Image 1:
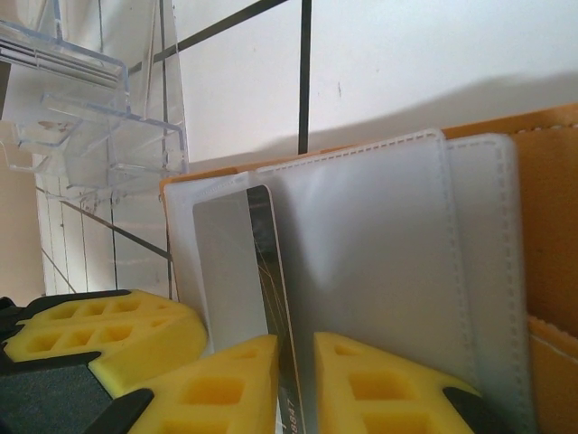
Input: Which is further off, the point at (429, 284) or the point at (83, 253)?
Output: The point at (83, 253)
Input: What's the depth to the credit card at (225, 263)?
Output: Approximately 117 mm
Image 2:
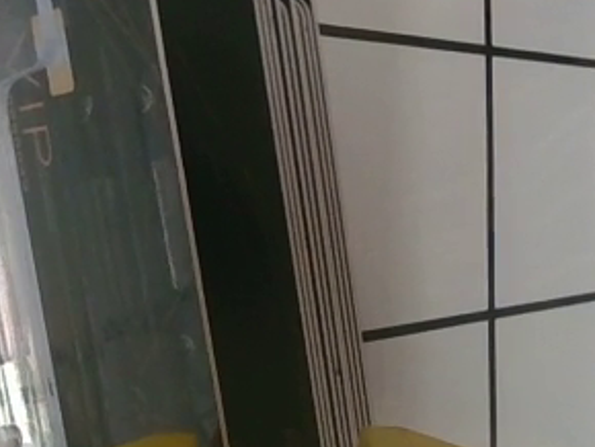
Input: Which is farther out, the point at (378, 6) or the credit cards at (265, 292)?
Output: The point at (378, 6)
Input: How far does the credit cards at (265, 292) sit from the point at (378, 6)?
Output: Approximately 190 mm
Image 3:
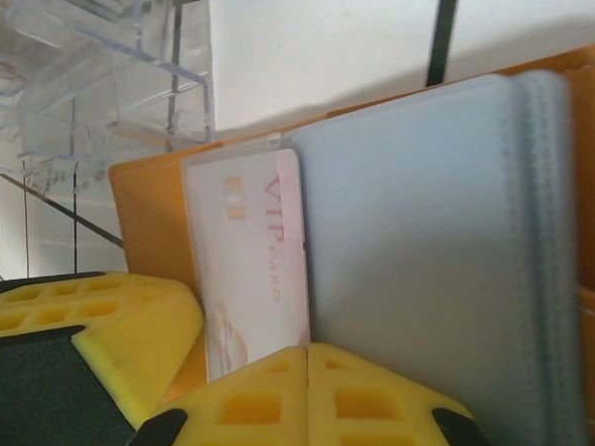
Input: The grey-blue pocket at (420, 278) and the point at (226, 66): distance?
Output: Approximately 89 mm
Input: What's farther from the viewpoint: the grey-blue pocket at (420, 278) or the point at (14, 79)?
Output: The point at (14, 79)
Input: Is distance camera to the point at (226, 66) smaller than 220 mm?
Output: Yes
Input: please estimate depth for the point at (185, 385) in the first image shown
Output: Approximately 67 mm
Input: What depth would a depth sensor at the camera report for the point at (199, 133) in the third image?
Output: Approximately 132 mm
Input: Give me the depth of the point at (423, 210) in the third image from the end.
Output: Approximately 70 mm
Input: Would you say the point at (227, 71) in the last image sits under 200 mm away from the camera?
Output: Yes
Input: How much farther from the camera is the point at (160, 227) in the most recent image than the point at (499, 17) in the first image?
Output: 71 mm
